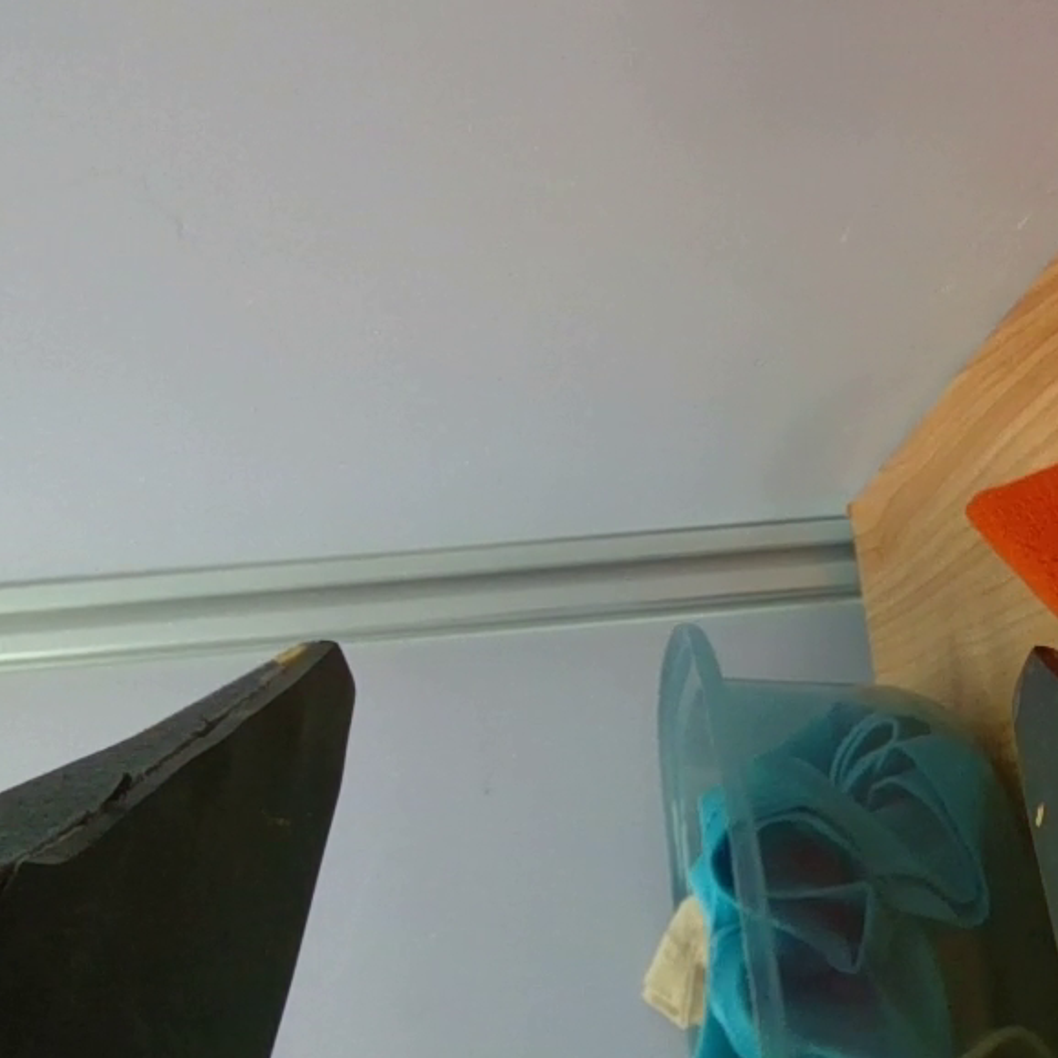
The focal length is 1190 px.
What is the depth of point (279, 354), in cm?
27.5
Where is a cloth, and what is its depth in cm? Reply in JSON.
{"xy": [678, 969], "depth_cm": 46.3}
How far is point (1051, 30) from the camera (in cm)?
18.2
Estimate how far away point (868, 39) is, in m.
0.181
